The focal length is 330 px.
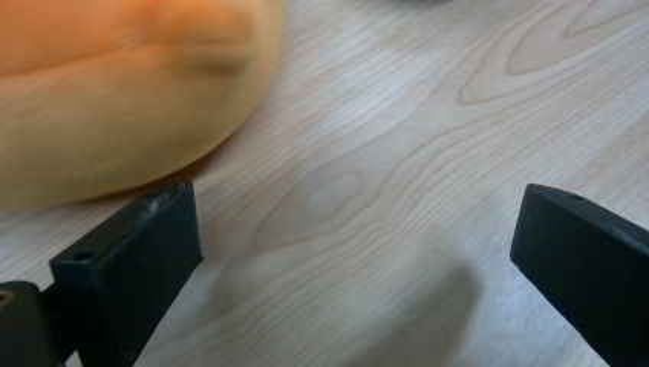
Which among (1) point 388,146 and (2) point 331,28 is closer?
(1) point 388,146

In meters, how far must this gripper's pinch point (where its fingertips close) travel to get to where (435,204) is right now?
0.030

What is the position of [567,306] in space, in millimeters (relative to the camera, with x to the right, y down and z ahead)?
(55, 28, 74)

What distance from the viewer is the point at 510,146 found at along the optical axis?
0.418ft

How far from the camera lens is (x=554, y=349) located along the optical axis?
10.0cm

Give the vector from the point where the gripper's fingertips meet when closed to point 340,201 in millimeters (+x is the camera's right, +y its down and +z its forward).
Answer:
(-4, 0, 5)

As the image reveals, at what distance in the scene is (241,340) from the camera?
0.327ft

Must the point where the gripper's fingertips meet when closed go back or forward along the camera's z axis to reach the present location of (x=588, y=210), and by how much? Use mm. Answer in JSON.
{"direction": "back", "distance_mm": 42}

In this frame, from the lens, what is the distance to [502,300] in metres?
0.106

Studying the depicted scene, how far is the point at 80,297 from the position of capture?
5.5 centimetres

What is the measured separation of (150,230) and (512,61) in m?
0.153

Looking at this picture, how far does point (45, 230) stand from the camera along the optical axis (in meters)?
0.112

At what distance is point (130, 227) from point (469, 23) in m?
0.160

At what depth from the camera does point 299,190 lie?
0.388 ft

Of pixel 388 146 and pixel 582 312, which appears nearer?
pixel 582 312

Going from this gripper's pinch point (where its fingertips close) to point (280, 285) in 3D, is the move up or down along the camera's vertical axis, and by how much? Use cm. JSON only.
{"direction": "down", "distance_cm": 2.6}

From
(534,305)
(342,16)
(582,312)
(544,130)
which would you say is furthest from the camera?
(342,16)

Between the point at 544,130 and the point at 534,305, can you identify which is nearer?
the point at 534,305

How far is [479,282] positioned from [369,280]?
3.6 cm

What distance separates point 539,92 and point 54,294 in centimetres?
16.8

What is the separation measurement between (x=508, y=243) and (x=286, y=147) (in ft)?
0.280

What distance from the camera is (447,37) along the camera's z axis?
0.487 ft

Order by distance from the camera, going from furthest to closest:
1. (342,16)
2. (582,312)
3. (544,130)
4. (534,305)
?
1. (342,16)
2. (544,130)
3. (534,305)
4. (582,312)

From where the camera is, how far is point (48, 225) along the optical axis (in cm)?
11.2

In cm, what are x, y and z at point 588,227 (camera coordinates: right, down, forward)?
(5.4, 0.9, 6.7)

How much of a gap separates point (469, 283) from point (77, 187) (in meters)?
0.122

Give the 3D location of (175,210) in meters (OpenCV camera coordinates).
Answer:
(-0.034, 0.006, 0.077)
